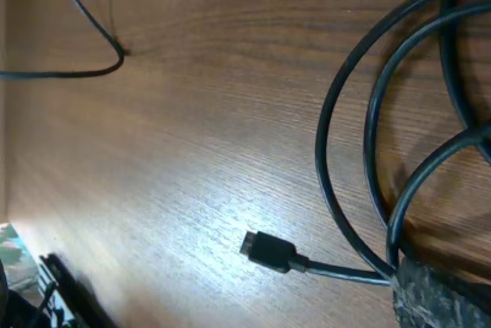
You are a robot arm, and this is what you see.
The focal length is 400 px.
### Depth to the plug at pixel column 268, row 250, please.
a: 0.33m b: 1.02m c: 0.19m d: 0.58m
c

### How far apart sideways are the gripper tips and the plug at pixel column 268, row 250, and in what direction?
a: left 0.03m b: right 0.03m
b

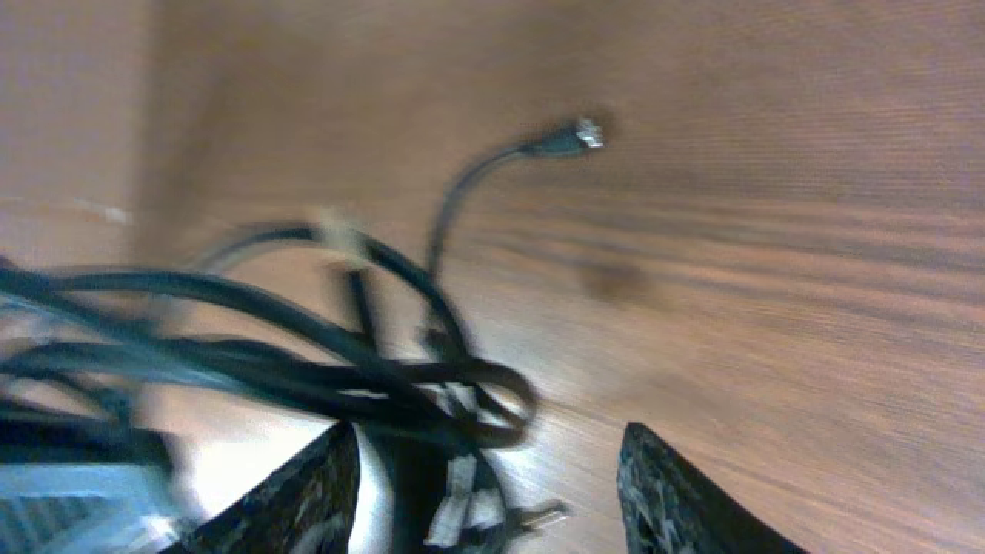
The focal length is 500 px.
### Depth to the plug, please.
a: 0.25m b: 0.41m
a

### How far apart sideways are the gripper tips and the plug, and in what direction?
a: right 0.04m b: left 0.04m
a

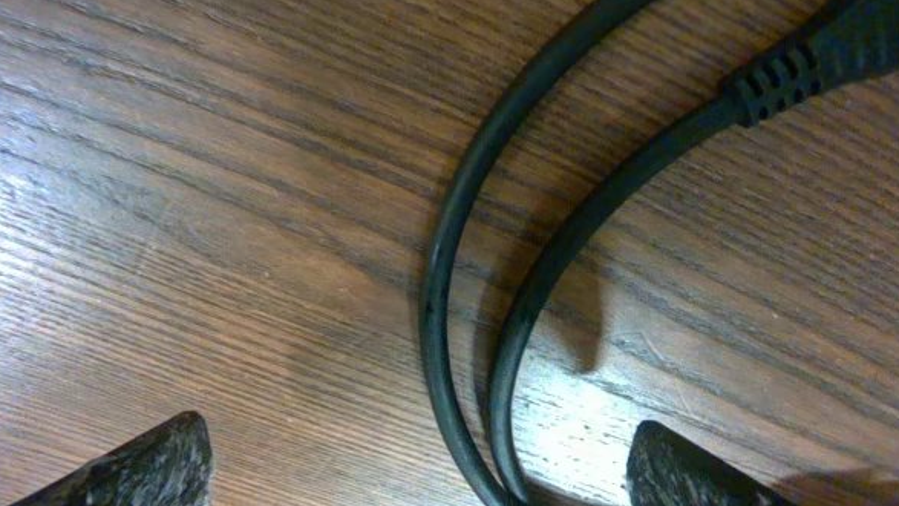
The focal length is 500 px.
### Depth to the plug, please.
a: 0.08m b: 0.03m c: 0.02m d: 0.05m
a

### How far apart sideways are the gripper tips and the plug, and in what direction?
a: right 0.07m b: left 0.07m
a

